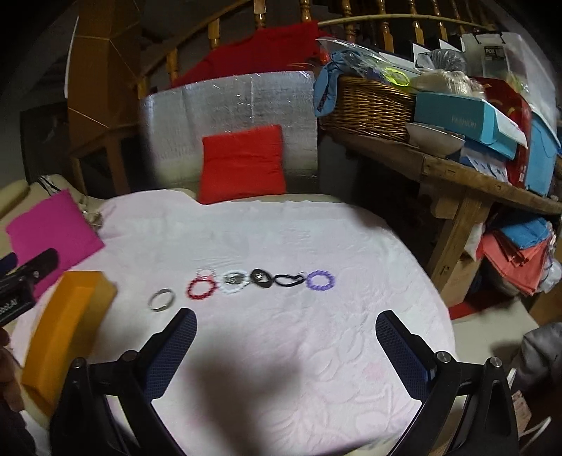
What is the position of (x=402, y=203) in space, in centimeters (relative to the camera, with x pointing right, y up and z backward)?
(50.8, 18.6, -81.6)

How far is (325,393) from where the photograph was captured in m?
0.24

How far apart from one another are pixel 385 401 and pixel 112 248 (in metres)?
0.84

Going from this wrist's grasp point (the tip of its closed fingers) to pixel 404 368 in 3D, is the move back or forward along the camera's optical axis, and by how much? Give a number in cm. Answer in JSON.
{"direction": "back", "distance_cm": 5.9}

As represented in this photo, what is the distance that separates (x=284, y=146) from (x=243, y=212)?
0.52 meters

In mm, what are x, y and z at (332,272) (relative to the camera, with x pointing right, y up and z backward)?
(102, -53, -445)

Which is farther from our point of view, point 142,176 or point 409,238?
point 142,176

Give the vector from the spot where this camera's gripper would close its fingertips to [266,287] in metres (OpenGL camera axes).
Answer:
(-0.035, -0.043, -0.287)

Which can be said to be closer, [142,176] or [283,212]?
[283,212]

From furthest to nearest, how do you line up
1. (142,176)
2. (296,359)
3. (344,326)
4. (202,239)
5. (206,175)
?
1. (142,176)
2. (206,175)
3. (202,239)
4. (344,326)
5. (296,359)

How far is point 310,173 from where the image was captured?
1111mm

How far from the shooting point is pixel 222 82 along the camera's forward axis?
2.681 ft

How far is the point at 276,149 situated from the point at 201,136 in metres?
0.42

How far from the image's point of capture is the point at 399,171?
44.3 cm

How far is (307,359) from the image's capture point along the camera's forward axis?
28.7cm

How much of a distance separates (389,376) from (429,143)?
43.9 centimetres

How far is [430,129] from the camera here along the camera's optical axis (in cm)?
30.6

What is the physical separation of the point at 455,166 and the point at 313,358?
0.44 meters

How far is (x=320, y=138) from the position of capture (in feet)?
3.30

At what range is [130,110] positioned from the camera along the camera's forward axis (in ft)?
2.73

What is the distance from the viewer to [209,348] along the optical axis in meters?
0.30

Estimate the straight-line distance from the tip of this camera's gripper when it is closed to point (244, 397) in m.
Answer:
0.21

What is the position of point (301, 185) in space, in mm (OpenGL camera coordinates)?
(97, 341, -1150)

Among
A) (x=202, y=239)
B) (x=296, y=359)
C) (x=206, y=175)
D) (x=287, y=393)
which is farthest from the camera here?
(x=206, y=175)

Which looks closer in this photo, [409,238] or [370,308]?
[370,308]

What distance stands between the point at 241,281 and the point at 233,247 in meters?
0.13

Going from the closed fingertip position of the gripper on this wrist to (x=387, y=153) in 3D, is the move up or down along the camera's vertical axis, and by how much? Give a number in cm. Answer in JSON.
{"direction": "up", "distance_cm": 26.5}
